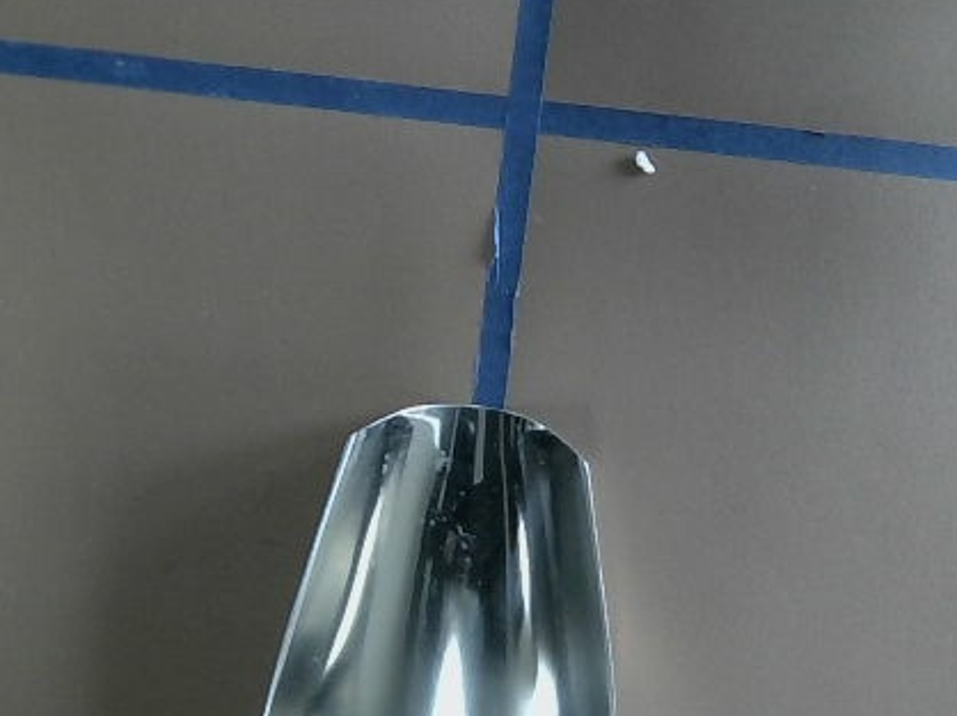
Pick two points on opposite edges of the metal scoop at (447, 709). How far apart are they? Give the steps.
True span ≈ 9.7 cm
Edges: (266, 709), (612, 709)
Span in pixels = 612 − 266 = 346 px
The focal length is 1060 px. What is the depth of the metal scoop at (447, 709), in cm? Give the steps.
Depth = focal length × true span ÷ span in pixels = 1060 × 9.7 ÷ 346 = 29.7 cm
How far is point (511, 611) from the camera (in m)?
0.30
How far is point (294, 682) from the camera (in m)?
0.30
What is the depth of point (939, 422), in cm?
32.3
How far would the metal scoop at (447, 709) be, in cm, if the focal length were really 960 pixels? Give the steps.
Depth = focal length × true span ÷ span in pixels = 960 × 9.7 ÷ 346 = 26.9 cm
